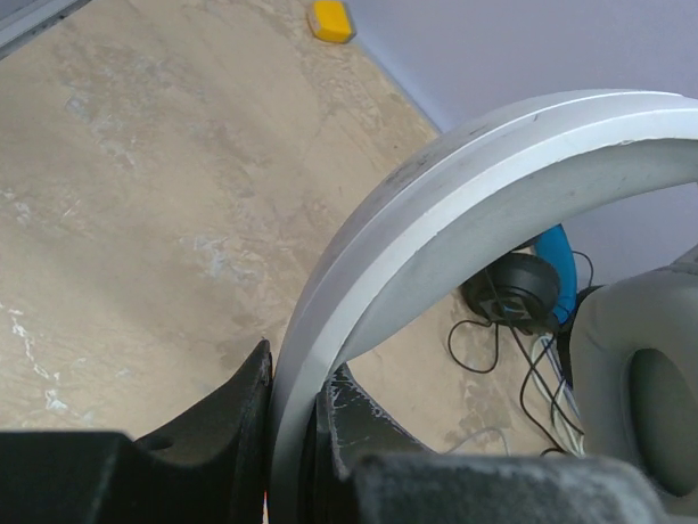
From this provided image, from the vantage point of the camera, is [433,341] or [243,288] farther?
[433,341]

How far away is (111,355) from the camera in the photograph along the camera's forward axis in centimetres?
35.0

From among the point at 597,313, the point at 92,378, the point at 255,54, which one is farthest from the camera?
the point at 255,54

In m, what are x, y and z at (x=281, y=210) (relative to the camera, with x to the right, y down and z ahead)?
(-0.066, -0.050, 0.473)

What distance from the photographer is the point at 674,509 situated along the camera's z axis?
16.7cm

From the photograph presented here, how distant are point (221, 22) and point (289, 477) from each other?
493 millimetres

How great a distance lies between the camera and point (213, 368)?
0.394m

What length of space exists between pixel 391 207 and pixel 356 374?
391mm

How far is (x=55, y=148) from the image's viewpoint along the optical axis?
0.363 meters

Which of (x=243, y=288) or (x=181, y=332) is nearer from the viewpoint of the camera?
(x=181, y=332)

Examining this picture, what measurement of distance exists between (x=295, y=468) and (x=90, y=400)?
0.293 m

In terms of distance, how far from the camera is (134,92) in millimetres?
413

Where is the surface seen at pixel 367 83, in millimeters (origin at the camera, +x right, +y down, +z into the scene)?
(21, -215, 594)

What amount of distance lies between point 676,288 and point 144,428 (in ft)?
1.113

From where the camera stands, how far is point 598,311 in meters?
0.191

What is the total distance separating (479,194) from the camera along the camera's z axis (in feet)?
0.316

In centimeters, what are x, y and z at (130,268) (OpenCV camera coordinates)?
(-17.1, 0.5, 37.4)

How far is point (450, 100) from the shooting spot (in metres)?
0.638

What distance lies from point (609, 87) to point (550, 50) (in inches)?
3.03

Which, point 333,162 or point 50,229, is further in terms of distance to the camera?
point 333,162

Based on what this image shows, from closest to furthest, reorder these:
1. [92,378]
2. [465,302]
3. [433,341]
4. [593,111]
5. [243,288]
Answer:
[593,111] → [92,378] → [243,288] → [433,341] → [465,302]

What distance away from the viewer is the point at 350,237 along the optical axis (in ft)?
0.359

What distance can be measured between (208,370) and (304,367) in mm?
316
